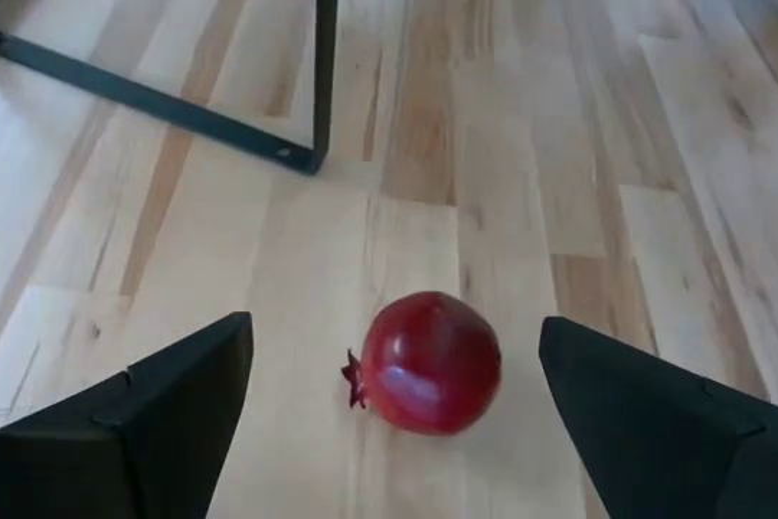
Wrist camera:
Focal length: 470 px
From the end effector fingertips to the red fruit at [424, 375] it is 39 millimeters.
